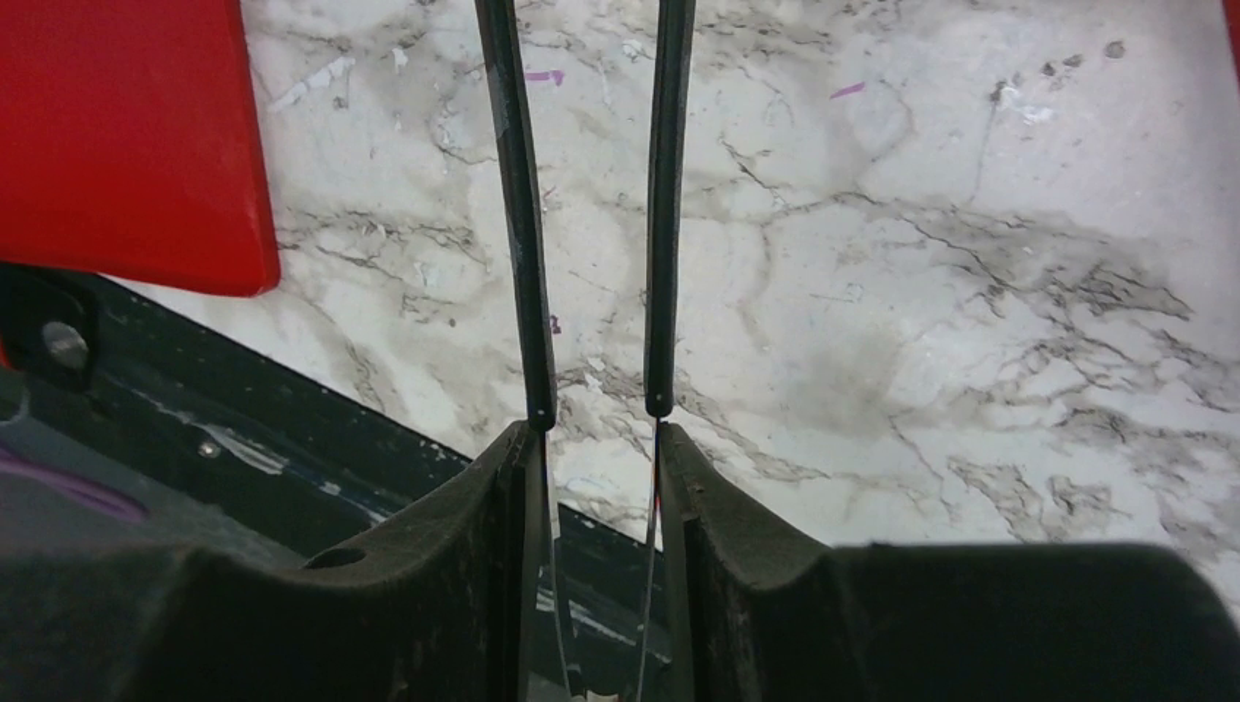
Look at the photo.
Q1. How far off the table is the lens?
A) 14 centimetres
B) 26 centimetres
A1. B)

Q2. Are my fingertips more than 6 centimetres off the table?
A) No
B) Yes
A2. B)

